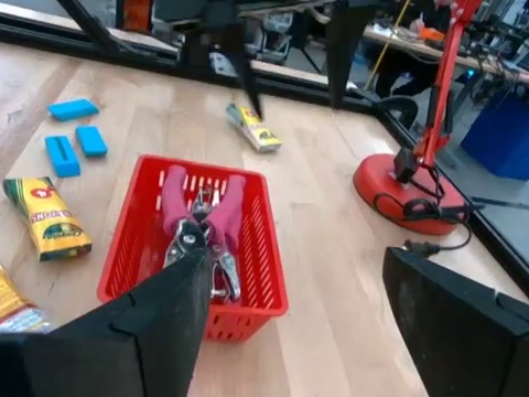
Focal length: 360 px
Operator: If the image were mirrored left to right before planning, on which side, right or left, would the red basket located at (140, 242) appear?
Robot: Right.
Operator: If y grows downward from the top of the photo, does the small blue rectangular block located at (93, 145) have a bigger y than the yellow packet located at (61, 240)?
Robot: No.
